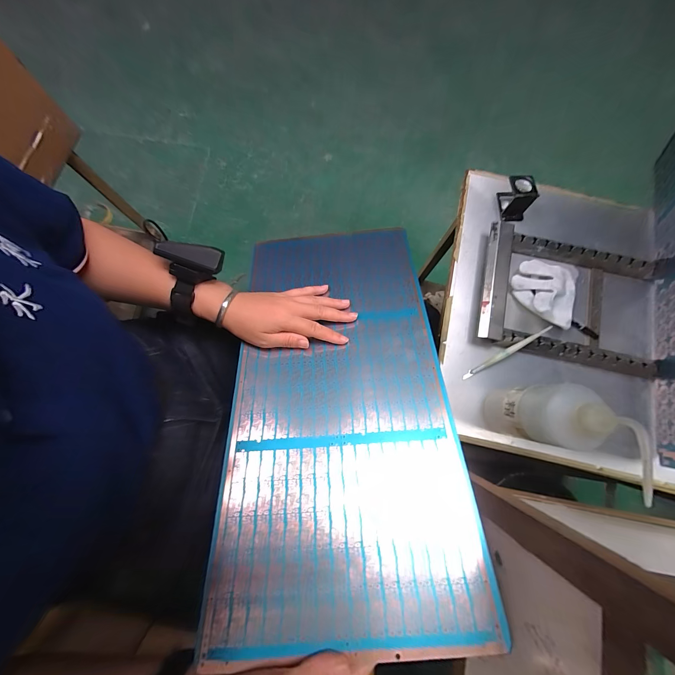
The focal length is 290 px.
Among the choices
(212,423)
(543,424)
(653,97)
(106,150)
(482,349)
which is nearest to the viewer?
(543,424)

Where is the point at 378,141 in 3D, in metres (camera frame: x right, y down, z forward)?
(0.173, -0.831, 1.252)

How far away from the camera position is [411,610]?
0.803ft

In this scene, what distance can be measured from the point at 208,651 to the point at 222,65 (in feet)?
5.53

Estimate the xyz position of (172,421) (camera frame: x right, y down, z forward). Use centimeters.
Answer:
(-19.9, 10.1, 35.5)

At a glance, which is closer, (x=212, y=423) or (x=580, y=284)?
(x=212, y=423)

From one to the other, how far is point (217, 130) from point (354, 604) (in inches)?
56.13

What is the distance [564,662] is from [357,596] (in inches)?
5.63

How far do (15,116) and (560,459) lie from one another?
0.95 meters

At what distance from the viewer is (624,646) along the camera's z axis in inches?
6.23

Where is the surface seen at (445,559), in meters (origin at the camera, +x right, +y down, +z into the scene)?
(0.097, 0.198, 0.263)

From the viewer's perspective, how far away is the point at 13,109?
0.43 metres

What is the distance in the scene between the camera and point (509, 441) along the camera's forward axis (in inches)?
17.56

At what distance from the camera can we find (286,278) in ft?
1.55

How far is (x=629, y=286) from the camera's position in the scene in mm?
496

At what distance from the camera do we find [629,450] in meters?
0.45

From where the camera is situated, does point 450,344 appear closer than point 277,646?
No

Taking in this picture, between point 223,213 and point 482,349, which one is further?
point 223,213

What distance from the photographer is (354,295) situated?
416 millimetres

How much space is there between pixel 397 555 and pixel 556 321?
15.70 inches

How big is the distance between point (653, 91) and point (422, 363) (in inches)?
68.49

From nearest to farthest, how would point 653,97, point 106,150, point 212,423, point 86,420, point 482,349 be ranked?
1. point 86,420
2. point 212,423
3. point 482,349
4. point 106,150
5. point 653,97

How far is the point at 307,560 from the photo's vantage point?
0.26m
